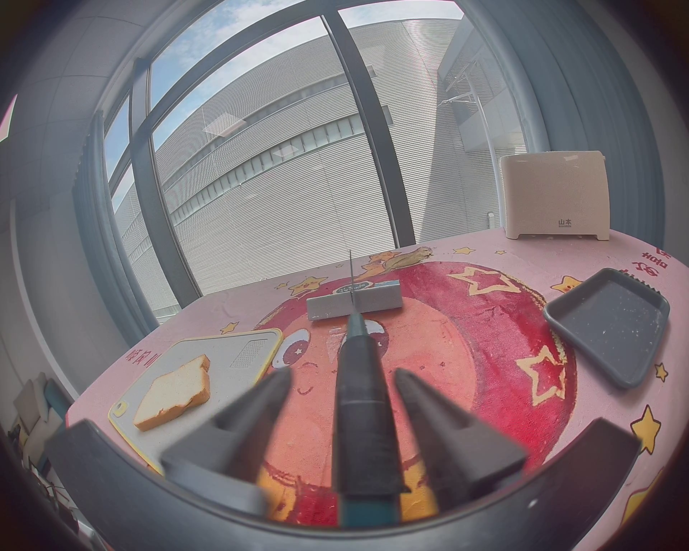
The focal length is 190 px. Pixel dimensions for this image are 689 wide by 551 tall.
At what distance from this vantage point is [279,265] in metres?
1.010

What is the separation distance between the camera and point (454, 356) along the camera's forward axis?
125 mm

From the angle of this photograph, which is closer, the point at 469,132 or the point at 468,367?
the point at 468,367

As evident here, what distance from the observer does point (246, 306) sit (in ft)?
1.162

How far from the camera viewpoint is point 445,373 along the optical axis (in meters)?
0.114

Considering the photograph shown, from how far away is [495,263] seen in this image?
0.229 metres

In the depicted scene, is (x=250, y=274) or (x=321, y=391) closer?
(x=321, y=391)

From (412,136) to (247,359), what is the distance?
888mm

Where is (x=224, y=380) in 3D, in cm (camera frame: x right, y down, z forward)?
(-12.4, 10.8, 15.7)

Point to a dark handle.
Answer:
(362,417)

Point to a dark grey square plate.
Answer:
(606, 323)

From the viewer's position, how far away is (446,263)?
0.931ft

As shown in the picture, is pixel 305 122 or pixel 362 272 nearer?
pixel 362 272

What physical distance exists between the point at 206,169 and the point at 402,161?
104.8 cm

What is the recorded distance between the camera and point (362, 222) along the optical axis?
85.0 cm

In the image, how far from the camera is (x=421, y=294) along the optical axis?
8.76 inches

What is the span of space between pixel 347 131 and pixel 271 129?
0.372 metres

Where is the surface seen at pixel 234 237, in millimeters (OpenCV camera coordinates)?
(-641, -223, 979)

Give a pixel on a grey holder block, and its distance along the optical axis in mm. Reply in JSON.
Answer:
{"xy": [359, 298], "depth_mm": 216}

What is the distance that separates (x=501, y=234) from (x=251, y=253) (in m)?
1.110

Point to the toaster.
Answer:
(554, 196)
